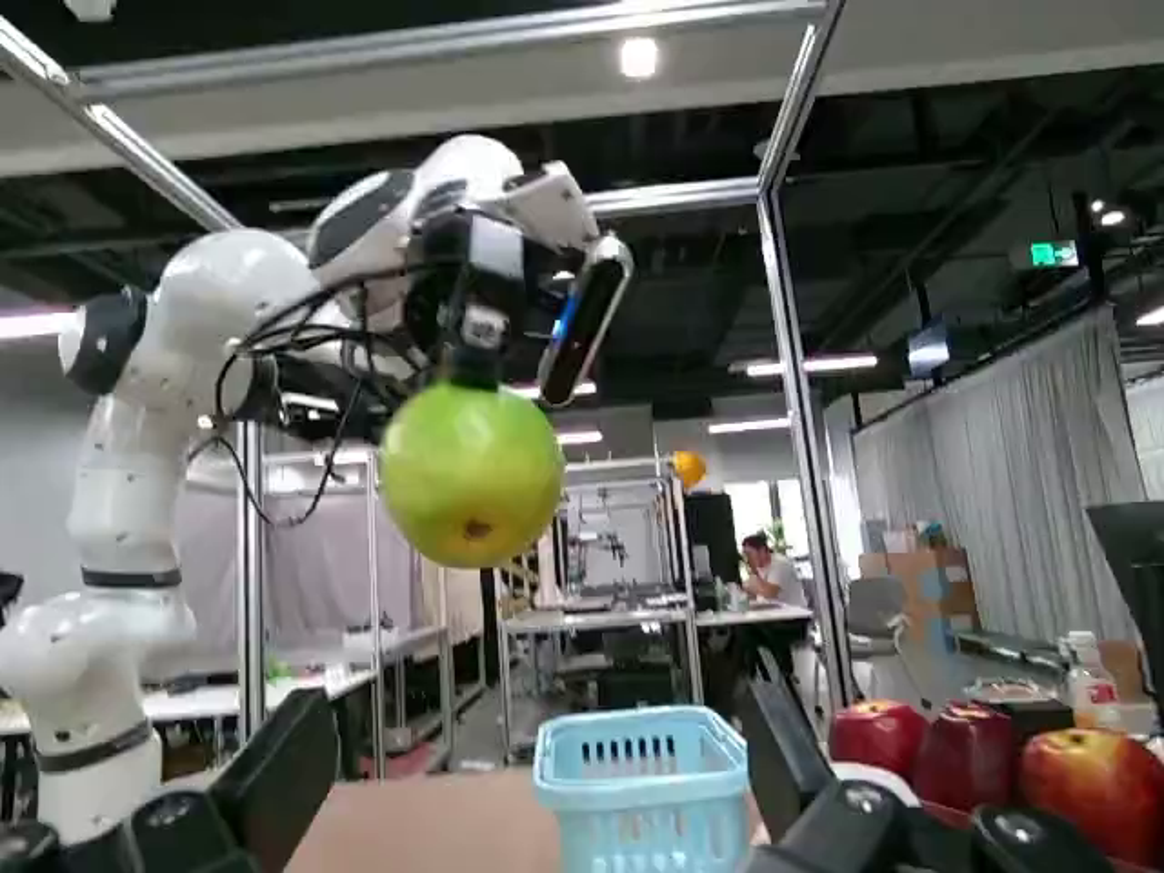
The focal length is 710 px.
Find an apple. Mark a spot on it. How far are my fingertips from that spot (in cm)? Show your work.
Where the fingertips would meet: at (545, 686), depth ~ 15.6 cm
Apple: at (473, 473), depth ~ 32.7 cm
Forward = object depth - fingertip depth = 32.7 - 15.6 = 17.1 cm
Right of the fingertips ~ -4.3 cm
Down from the fingertips ~ -3.9 cm
Straight-line distance = sqrt(forward**2 + right**2 + down**2) = sqrt(17.1**2 + (-4.3)**2 + (-3.9)**2) = 18.1 cm
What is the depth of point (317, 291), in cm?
44.3
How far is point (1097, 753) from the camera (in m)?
0.397
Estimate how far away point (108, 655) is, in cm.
71.0
